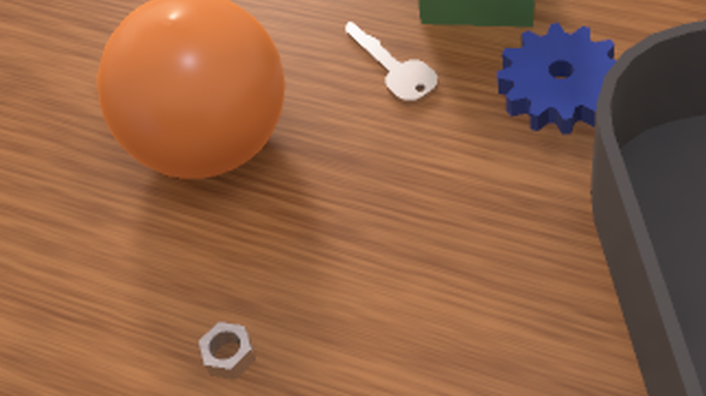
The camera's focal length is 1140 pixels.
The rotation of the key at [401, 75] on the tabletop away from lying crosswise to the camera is 54 deg.
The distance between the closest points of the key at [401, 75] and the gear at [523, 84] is 23 millimeters.
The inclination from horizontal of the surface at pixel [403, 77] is 1 deg.
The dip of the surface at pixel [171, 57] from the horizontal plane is 24 deg.
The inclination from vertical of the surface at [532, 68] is 90 deg.
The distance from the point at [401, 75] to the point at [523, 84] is 49 millimeters.
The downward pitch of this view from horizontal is 54 deg.
